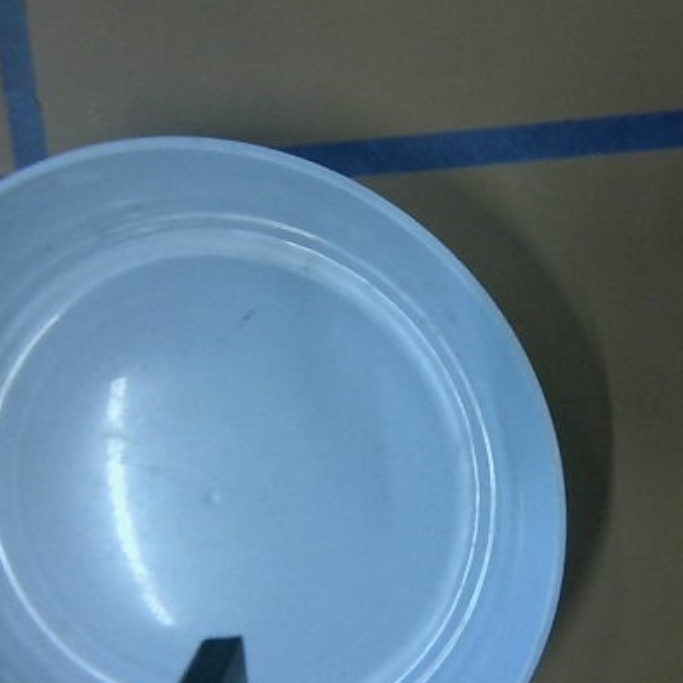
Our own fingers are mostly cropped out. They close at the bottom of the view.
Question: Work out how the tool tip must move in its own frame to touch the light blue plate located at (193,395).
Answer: left: 3.1 inches, up: 1.6 inches, forward: 3.0 inches

